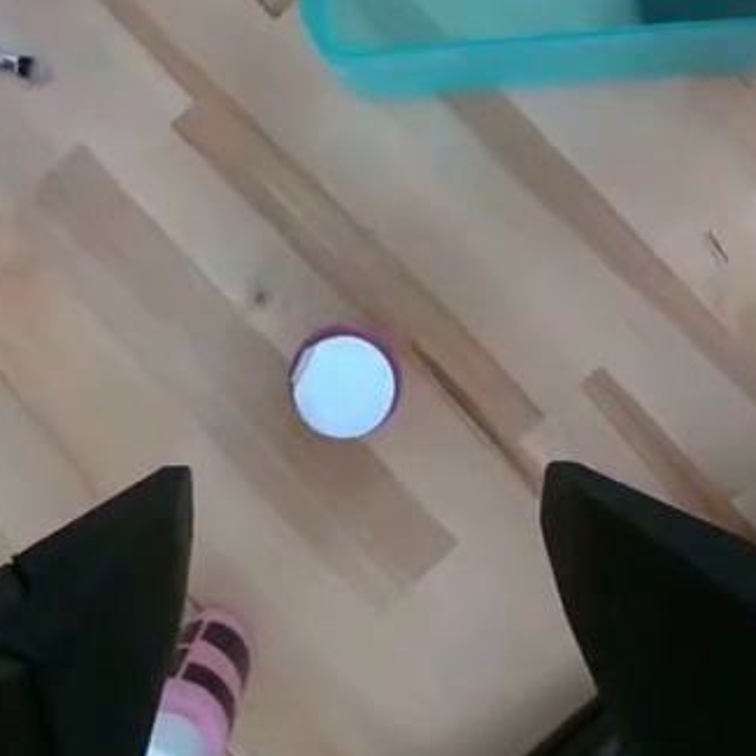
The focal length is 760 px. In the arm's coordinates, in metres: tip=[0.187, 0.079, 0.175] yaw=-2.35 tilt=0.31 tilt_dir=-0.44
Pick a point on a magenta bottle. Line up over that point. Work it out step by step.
Magenta bottle: at (343, 384)
Going straight down, the gripper lands at: (392, 425)
Offset right in the picture ≈ -0.013 m
Offset up in the picture ≈ 0.011 m
Picture right, in the arm's axes = (cos(yaw), sin(yaw)) = (cos(-2.35), sin(-2.35)) = (-0.703, -0.711)
Picture up, in the arm's axes = (-sin(yaw), cos(yaw)) = (0.711, -0.703)
Move = offset right × picture right + offset up × picture up = -0.013 × (-0.703, -0.711) + 0.011 × (0.711, -0.703) = (0.017, 0.002) m
New position = tip + move = (0.187, 0.079) + (0.017, 0.002) = (0.204, 0.081) m
Distance to move = √(0.017² + 0.002²) = 0.017 m
Lined up to begin with (within 0.02 m)? 0.017 < 0.02, so yes
